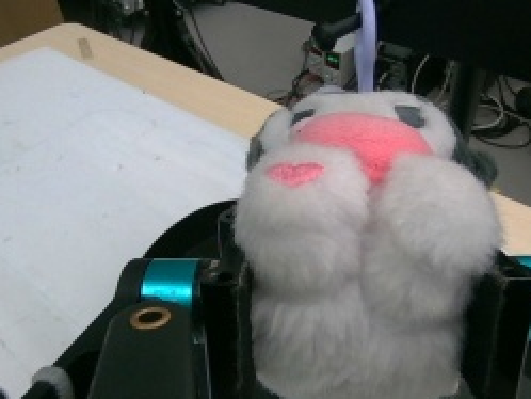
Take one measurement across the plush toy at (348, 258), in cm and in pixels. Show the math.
Physical size ≈ 4.3 cm
Endpoints: (246, 258), (493, 258)
Apparent size = 493 - 246 = 247 px
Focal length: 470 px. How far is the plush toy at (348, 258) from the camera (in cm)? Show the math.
Depth = focal length · physical size / apparent size = 470 · 4.3 / 247 = 8.2 cm
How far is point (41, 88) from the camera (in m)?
0.499
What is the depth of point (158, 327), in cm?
6.5
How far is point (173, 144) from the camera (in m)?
0.419
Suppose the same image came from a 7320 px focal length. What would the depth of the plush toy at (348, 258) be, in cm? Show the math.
Depth = focal length · physical size / apparent size = 7320 · 4.3 / 247 = 127.4 cm
